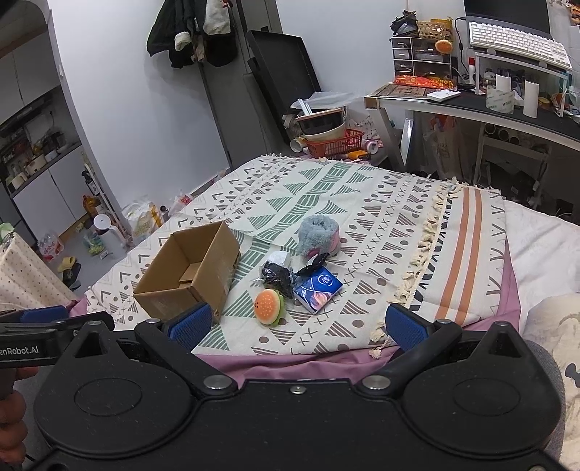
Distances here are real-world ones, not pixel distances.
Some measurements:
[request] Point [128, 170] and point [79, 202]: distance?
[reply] 127.9 centimetres
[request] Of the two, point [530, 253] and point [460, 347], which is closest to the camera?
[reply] Point [460, 347]
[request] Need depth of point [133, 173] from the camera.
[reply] 143.1 centimetres
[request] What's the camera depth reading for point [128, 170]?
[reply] 140.3 centimetres
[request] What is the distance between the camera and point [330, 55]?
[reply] 105.1 centimetres
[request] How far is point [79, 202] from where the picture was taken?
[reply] 202.6 centimetres
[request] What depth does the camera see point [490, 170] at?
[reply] 88.5 centimetres
